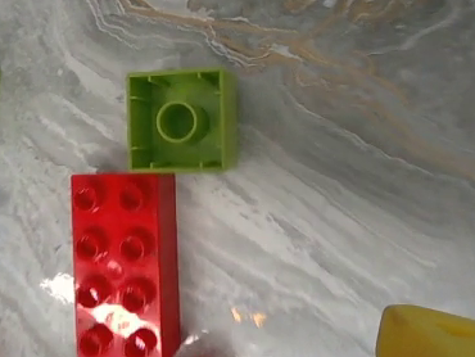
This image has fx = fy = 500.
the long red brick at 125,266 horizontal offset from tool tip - Left: 0.018 metres
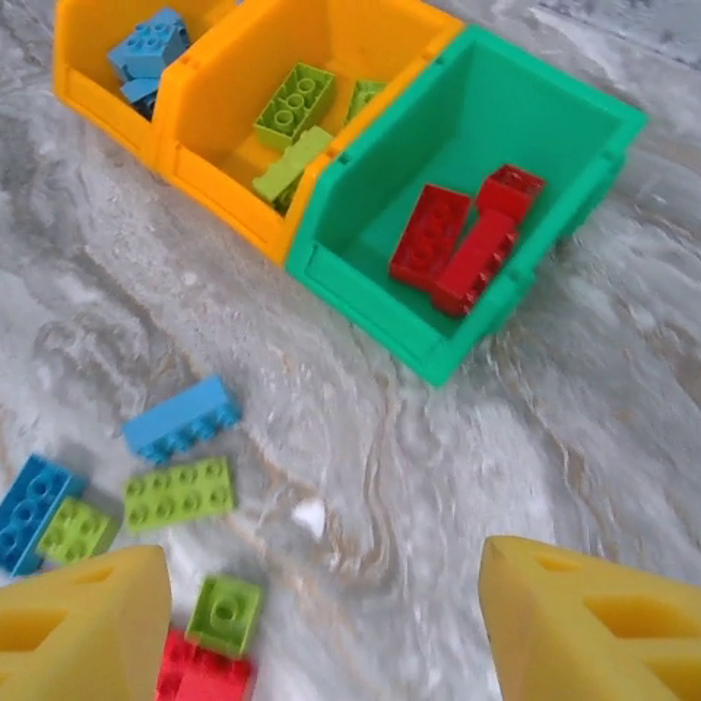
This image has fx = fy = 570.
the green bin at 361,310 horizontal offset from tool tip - Right: 0.025 metres
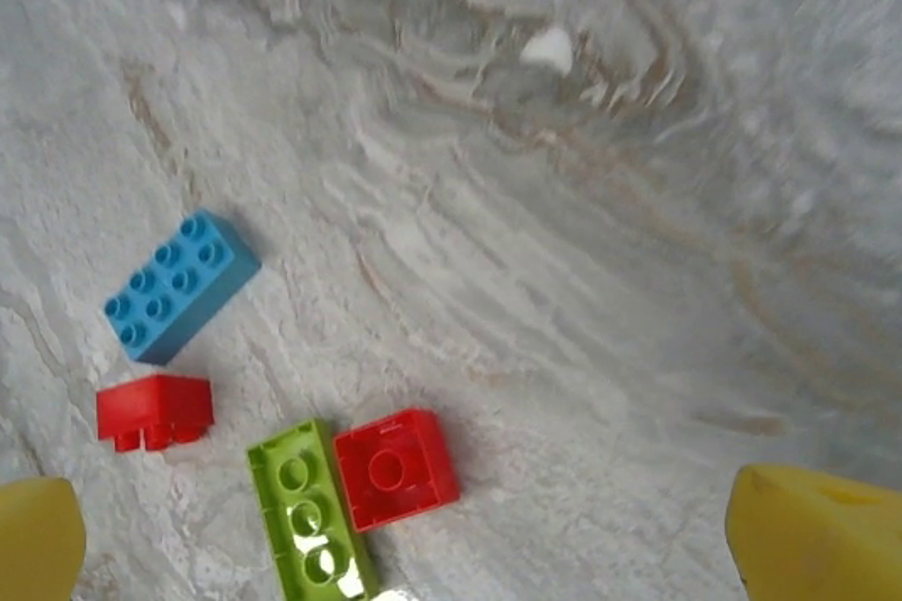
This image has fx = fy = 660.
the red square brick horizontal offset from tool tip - Left: 0.002 metres
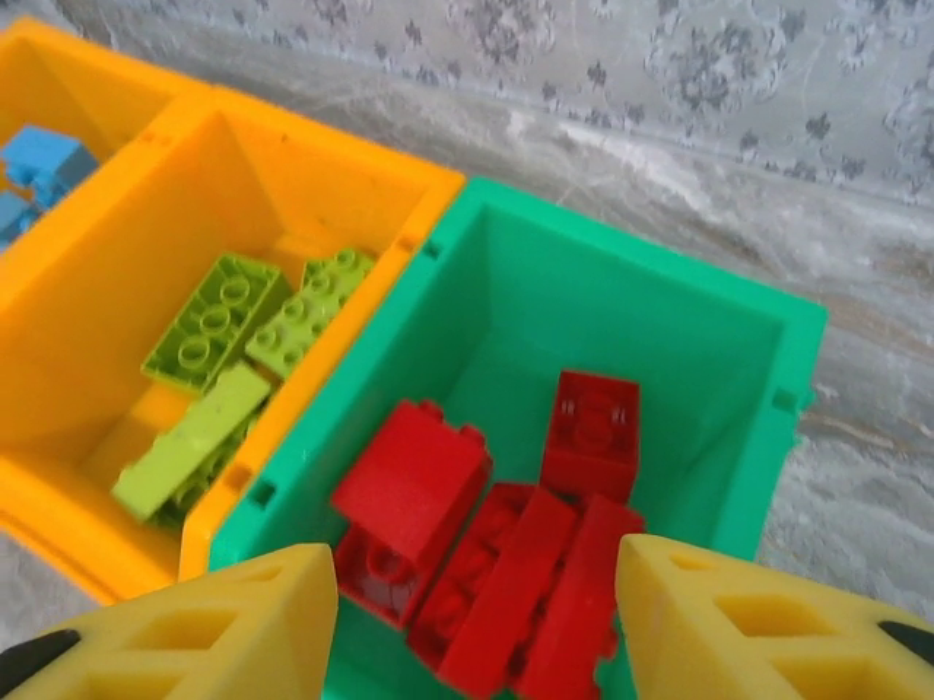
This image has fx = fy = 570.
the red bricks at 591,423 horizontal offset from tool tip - Right: 0.044 metres
